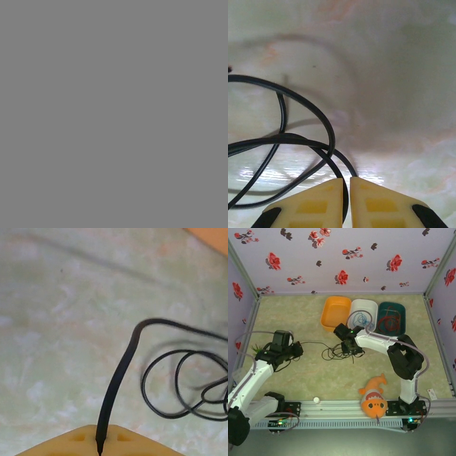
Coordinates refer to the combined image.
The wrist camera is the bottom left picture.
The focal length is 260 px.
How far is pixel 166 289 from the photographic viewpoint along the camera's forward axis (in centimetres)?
26.0

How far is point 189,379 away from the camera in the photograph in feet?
0.874

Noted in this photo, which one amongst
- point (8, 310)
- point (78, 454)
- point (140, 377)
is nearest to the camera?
point (78, 454)

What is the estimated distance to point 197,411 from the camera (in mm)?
269

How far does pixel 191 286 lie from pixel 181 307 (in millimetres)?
27

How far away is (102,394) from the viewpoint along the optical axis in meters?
0.222

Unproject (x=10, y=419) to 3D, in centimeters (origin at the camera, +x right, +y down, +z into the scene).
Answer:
(-7.5, 5.6, 18.7)

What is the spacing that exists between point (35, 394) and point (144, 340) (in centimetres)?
10.9

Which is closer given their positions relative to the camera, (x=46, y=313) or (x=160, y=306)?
(x=46, y=313)

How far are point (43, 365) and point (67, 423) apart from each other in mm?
50

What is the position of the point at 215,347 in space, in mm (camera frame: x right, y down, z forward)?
(108, 6, 286)

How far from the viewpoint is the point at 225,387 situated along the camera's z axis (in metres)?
0.289

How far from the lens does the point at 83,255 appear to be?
0.221 meters

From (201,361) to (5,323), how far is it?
193 millimetres

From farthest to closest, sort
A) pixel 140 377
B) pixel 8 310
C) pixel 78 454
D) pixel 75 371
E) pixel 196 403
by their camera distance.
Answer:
pixel 196 403
pixel 140 377
pixel 75 371
pixel 8 310
pixel 78 454

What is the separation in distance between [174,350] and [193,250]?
109 mm

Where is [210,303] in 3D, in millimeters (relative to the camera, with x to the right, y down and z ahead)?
(103, -41, 286)

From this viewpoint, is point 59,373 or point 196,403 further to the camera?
point 196,403

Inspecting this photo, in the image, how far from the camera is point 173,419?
0.253 m

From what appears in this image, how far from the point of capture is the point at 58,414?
20.3 centimetres

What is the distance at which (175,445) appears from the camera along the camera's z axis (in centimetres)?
25.3

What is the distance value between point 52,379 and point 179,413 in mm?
131

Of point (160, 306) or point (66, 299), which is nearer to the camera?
point (66, 299)
